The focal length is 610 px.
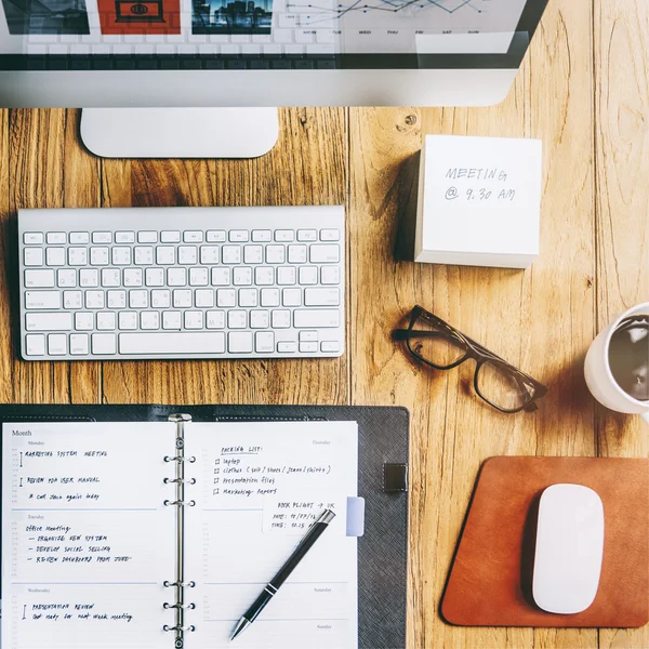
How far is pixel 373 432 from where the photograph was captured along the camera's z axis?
2.34ft

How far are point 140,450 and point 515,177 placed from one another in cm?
52

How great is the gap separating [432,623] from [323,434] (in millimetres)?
256

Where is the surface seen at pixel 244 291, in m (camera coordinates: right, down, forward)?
(-0.09, -0.04, 0.69)

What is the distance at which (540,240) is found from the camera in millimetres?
729

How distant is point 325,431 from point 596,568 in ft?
1.14

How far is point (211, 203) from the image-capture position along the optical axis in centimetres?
72

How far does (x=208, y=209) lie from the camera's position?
0.69 meters

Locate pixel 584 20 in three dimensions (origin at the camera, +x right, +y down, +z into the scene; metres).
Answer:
(0.31, -0.37, 0.74)

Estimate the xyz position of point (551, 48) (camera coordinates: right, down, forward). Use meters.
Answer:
(0.27, -0.33, 0.74)

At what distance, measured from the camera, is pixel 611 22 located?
2.43 ft

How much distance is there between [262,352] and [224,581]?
27 centimetres

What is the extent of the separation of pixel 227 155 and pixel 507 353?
403 millimetres

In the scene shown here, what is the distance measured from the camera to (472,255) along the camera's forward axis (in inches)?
26.7

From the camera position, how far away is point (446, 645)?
72 centimetres

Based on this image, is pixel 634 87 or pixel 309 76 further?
pixel 634 87

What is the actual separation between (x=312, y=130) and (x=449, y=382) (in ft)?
1.12

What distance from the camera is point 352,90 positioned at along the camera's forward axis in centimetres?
64

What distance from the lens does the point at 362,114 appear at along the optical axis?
0.73 metres

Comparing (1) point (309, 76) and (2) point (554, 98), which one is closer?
(1) point (309, 76)
